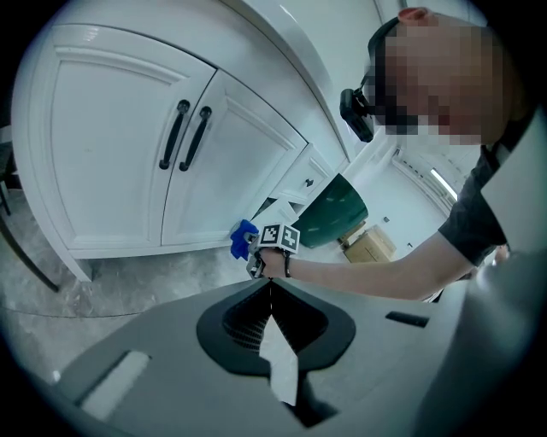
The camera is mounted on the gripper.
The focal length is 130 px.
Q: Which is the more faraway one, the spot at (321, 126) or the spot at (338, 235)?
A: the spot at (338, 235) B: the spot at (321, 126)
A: A
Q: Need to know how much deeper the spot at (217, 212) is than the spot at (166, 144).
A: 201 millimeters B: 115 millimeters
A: A
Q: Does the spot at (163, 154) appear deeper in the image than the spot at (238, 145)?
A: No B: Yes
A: A
